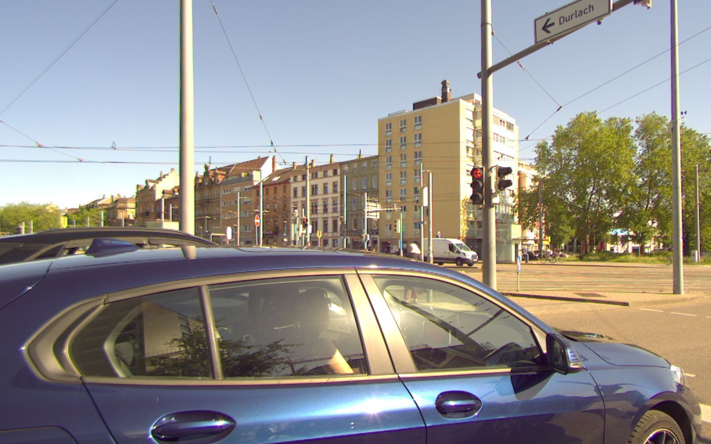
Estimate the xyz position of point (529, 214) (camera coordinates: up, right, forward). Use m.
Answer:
(0.96, 24.43, 64.60)

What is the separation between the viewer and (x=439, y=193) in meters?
69.9

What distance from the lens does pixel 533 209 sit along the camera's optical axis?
2561 inches

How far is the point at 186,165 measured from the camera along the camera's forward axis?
8.62 meters

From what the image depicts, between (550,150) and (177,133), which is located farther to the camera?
(550,150)

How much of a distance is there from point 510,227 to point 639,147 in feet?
94.9

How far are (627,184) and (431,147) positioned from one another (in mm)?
27139

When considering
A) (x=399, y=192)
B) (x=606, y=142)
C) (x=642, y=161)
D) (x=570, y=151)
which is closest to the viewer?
(x=606, y=142)

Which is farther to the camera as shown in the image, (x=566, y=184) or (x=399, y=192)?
(x=399, y=192)

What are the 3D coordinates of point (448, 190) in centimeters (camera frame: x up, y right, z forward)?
(443, 1383, 6888)

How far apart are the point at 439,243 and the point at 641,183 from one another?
45980mm

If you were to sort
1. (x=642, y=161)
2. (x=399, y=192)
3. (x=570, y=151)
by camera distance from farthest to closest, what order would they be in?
1. (x=399, y=192)
2. (x=570, y=151)
3. (x=642, y=161)

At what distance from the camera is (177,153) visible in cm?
857

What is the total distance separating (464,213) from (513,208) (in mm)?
7223

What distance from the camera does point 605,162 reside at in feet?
189

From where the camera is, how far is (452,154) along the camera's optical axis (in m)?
68.7

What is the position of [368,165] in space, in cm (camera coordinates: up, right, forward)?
(932, 225, 8008)

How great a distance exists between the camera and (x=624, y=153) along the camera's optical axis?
57.6 m

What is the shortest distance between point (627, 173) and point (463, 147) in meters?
21.9

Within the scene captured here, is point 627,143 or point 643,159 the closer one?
point 643,159

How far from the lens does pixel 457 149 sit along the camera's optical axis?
68.2 metres

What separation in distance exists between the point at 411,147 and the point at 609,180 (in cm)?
2862

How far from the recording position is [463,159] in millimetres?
69309
